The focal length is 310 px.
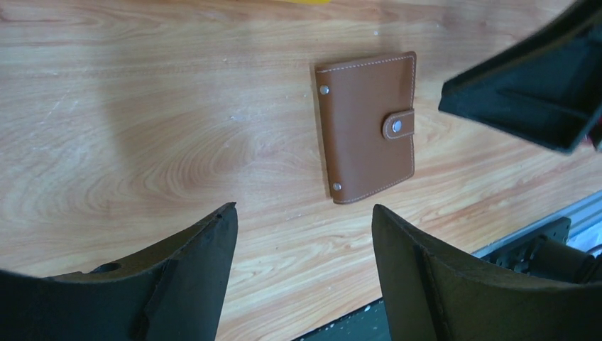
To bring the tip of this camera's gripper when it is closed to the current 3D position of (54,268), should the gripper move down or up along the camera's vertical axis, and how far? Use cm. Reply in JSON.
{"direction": "down", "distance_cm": 3.5}

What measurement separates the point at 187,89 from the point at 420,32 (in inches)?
7.61

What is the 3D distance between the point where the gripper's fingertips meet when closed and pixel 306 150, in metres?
0.087

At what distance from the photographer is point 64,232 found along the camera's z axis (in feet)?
0.551

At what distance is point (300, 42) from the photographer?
0.206 meters

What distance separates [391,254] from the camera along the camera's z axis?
0.115 m

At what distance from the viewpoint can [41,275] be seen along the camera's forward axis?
168 millimetres

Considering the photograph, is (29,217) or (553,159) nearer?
(29,217)

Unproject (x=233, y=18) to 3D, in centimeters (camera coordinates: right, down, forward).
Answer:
(-4.3, -9.3, 18.2)

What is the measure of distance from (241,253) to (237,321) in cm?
5.9

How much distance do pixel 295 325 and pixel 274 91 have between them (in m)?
0.198

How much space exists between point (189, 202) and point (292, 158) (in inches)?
3.03

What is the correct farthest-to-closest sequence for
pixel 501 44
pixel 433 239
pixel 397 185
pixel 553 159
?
1. pixel 553 159
2. pixel 501 44
3. pixel 397 185
4. pixel 433 239

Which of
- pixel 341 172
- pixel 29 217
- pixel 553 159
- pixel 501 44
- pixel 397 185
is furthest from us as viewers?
pixel 553 159

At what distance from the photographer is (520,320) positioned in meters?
0.049

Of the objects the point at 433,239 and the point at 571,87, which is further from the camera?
the point at 571,87

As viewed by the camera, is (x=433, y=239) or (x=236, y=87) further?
(x=236, y=87)

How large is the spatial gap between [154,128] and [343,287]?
8.29 inches

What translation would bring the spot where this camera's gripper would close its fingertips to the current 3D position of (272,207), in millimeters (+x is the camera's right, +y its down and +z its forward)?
(-23, 8, 78)

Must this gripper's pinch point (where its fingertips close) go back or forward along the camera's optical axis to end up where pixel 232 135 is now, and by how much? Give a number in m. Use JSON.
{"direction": "forward", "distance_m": 0.051}

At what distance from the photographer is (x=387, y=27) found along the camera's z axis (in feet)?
0.779

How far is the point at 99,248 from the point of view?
178 millimetres

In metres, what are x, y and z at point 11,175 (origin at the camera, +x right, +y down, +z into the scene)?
(-0.147, 0.001, 0.151)

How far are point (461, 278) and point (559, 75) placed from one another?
0.176m

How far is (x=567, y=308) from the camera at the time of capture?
4.2 cm

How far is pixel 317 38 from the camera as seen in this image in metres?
0.212

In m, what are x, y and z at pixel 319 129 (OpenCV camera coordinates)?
(0.009, -0.033, 0.230)
